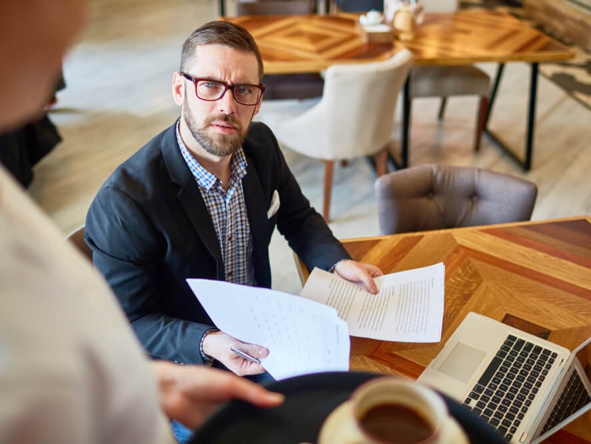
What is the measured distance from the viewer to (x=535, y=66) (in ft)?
10.4

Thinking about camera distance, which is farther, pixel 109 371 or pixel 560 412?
pixel 560 412

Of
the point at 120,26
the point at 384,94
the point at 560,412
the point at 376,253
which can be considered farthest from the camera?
the point at 120,26

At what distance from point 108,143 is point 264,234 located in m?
2.57

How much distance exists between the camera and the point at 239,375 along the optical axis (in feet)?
3.76

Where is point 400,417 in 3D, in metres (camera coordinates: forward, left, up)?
(0.50, -0.10, -0.18)

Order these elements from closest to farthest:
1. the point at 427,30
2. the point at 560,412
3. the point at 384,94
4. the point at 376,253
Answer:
1. the point at 560,412
2. the point at 376,253
3. the point at 384,94
4. the point at 427,30

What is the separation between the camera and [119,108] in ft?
13.7

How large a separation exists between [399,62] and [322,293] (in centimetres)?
162

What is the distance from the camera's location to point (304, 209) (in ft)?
5.42

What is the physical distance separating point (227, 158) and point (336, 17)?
7.81 ft

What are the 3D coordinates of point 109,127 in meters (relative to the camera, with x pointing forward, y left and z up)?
(3.91, 1.33, 0.68)

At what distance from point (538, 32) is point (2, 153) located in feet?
10.1

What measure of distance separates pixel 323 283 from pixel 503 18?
293 centimetres

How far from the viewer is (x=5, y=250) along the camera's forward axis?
0.98ft

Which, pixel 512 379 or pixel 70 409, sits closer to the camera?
pixel 70 409

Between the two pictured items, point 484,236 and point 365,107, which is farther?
point 365,107

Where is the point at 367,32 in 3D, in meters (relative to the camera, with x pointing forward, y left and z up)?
(3.01, -0.40, 1.05)

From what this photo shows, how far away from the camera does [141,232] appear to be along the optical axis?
4.05 feet

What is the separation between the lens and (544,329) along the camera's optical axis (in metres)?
1.19

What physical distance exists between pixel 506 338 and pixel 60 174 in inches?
117

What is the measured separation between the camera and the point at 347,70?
2480mm

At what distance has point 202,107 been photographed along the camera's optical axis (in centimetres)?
136
